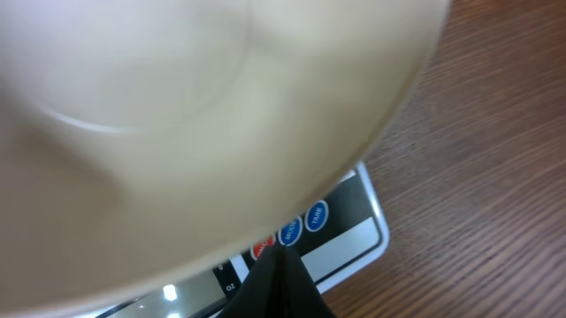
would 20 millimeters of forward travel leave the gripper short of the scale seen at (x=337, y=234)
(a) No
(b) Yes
b
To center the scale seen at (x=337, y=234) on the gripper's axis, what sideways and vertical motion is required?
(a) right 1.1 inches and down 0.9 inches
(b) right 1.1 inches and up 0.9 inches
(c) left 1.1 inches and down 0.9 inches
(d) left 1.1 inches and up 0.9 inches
a
